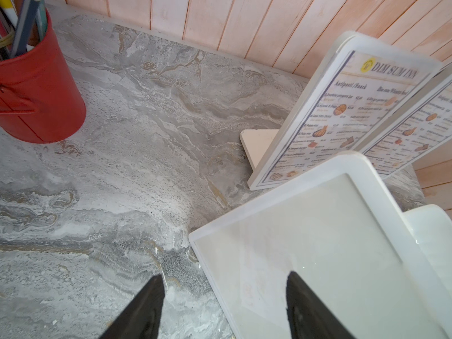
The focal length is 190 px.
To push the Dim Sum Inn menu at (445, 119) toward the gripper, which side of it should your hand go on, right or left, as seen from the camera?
right

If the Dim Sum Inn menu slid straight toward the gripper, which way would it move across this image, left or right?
left

